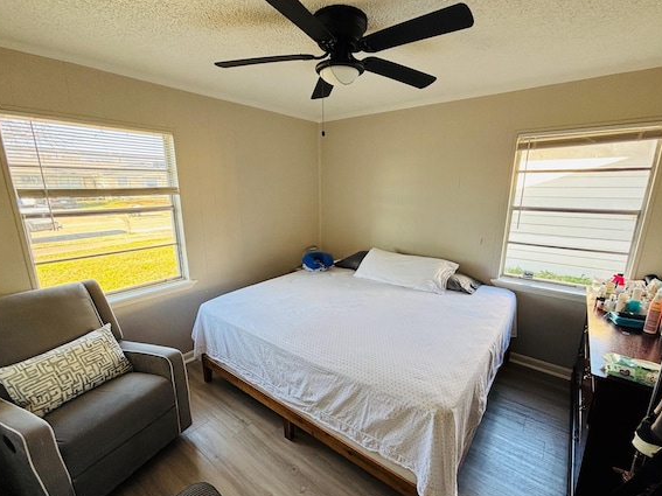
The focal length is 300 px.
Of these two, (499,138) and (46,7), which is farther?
(499,138)

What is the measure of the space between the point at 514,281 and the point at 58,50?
375 centimetres

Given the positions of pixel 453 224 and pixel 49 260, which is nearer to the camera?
pixel 49 260

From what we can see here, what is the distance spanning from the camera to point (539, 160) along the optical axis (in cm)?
250

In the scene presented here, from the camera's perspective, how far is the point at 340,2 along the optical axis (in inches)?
56.9

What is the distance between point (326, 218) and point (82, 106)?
2.53 metres

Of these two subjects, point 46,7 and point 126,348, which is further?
point 126,348

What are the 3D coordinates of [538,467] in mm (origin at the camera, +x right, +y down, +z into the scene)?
(1208, 1278, 1664)

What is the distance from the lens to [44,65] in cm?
195

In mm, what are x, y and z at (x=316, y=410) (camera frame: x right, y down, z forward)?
(-76, 911, 1648)

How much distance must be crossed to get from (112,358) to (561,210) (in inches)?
135

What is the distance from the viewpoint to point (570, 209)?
7.91 ft

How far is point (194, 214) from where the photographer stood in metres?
2.76

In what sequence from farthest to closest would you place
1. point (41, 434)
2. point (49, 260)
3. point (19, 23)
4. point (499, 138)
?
point (499, 138), point (49, 260), point (19, 23), point (41, 434)

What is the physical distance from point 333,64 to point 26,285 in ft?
7.70

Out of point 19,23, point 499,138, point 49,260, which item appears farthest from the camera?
point 499,138

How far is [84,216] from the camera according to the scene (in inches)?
87.8

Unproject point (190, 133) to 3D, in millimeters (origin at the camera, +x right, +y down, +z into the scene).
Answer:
(-1199, -974, 2663)

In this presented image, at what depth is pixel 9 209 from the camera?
1.90 m

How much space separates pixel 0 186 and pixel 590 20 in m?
3.36

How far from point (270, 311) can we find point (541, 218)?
7.81 ft

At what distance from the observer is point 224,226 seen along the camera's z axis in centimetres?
301

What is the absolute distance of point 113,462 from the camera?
152 centimetres
